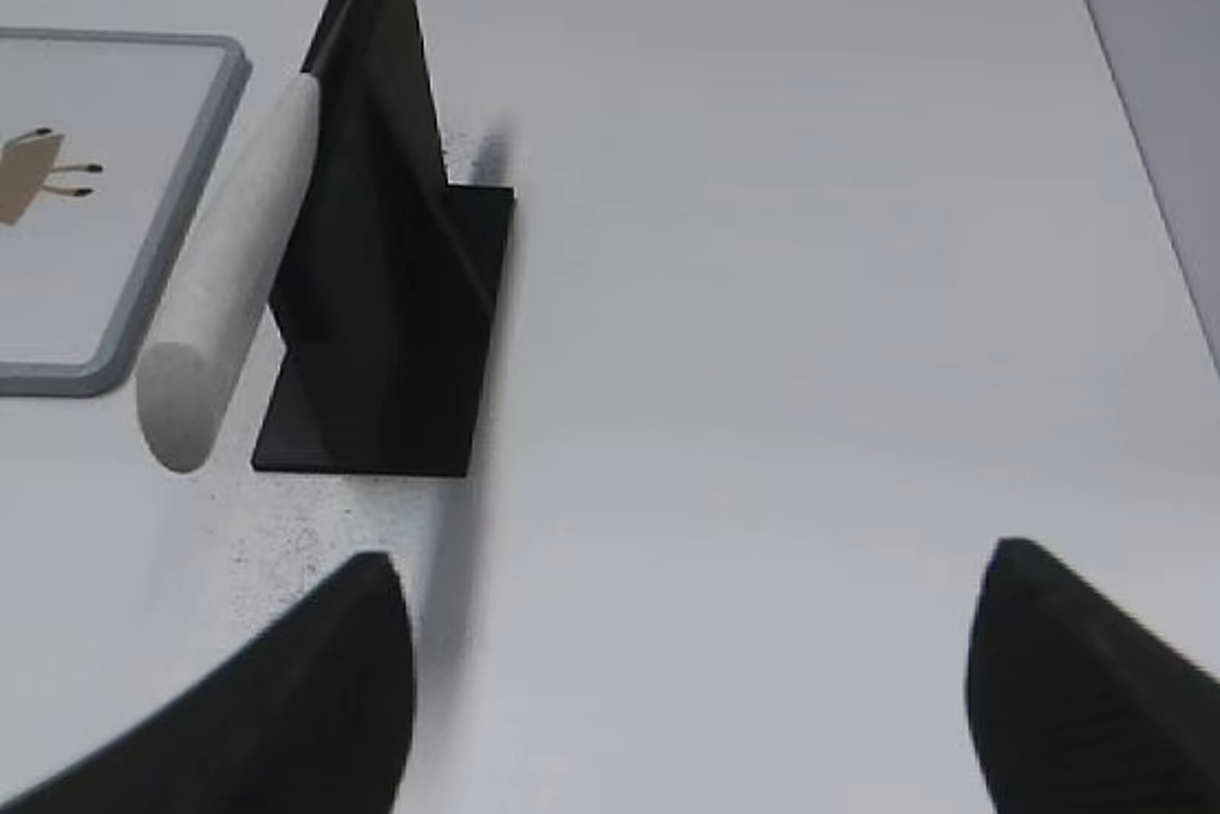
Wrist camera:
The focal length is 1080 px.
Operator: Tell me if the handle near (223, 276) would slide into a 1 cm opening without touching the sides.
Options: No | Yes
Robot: No
